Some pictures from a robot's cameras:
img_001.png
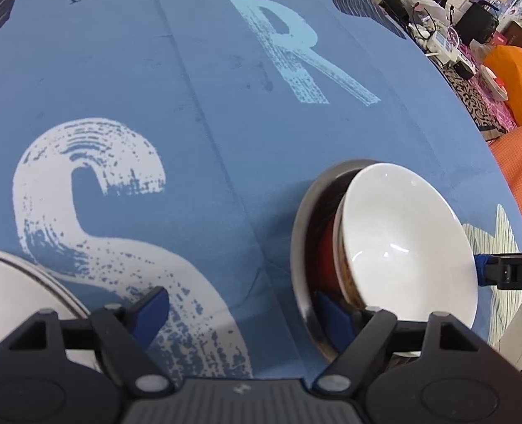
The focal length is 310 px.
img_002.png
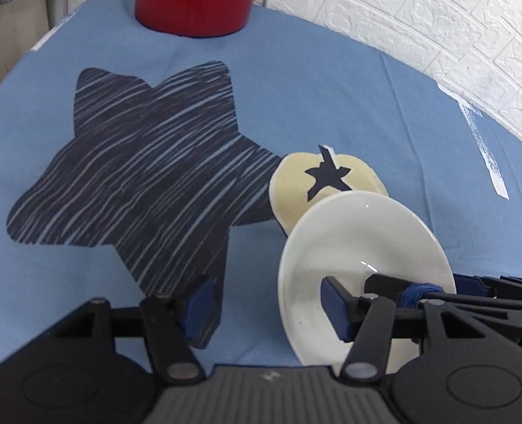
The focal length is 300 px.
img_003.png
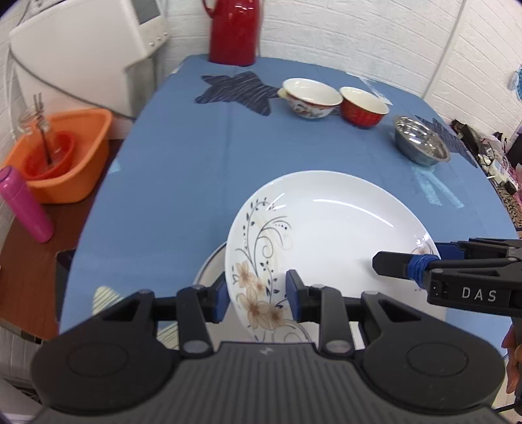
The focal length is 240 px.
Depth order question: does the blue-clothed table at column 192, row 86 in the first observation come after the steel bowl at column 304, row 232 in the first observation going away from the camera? yes
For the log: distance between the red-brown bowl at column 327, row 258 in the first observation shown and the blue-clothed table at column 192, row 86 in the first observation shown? 6.7 inches
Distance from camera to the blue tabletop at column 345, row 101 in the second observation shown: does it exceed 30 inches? no
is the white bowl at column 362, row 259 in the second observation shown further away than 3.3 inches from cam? yes
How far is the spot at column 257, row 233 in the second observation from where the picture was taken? 7.6 inches
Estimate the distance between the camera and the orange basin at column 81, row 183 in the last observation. 16.6 inches
